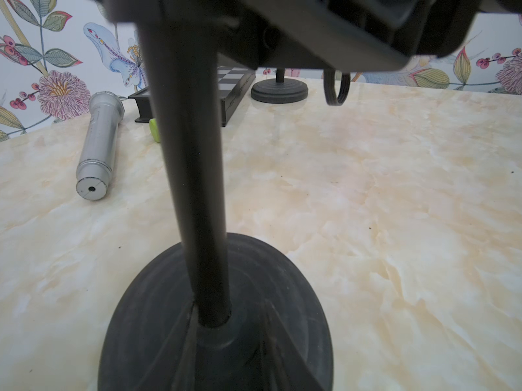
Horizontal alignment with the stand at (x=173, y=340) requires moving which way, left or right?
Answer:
left
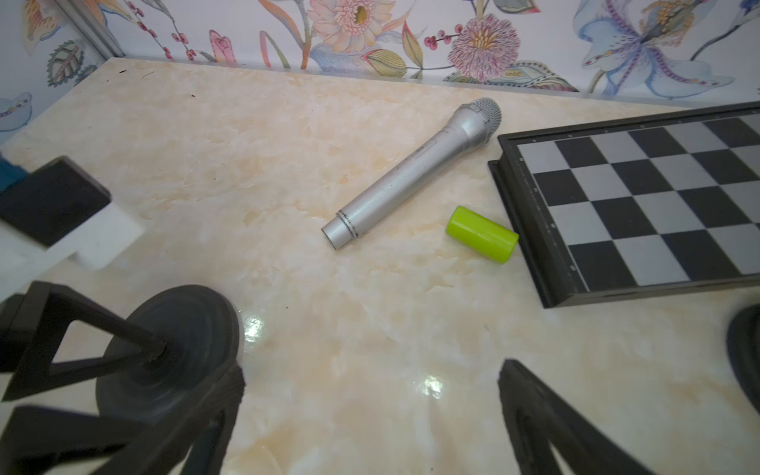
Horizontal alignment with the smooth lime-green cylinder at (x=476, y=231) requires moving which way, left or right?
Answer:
right
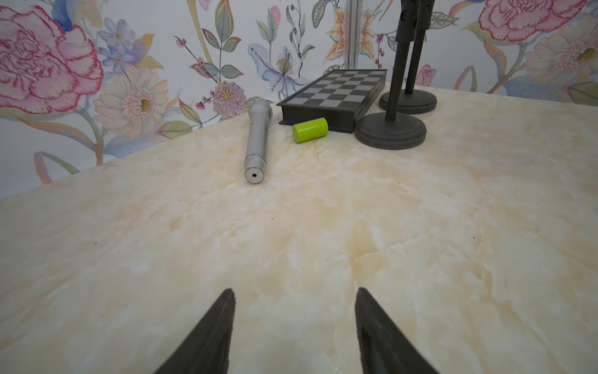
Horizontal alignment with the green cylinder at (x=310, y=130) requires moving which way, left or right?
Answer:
right
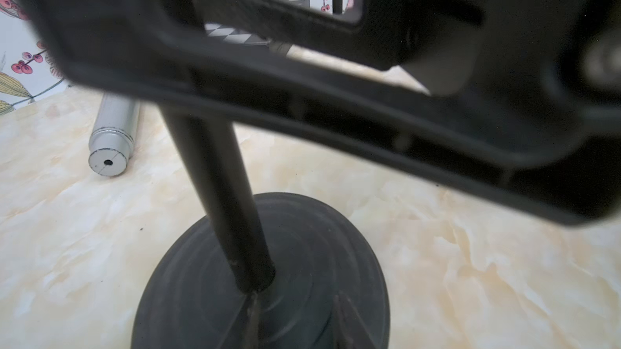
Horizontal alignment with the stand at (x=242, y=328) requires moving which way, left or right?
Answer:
left
